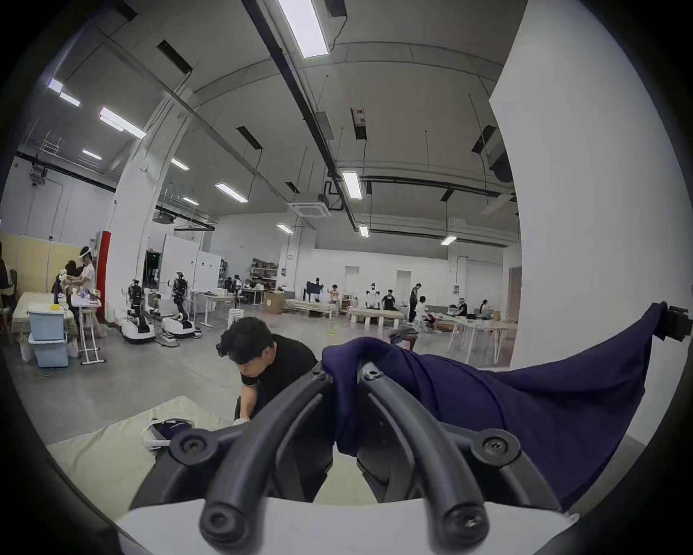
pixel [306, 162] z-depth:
6.06 m.
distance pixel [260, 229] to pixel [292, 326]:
5.22 m.
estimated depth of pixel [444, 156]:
4.91 m.
